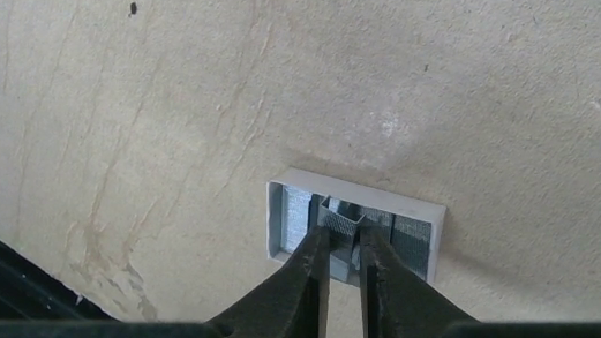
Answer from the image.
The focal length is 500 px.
Input: What is the fingertip distance to the staples at column 347, row 220, in mm? A rough figure will do.
Output: 8 millimetres
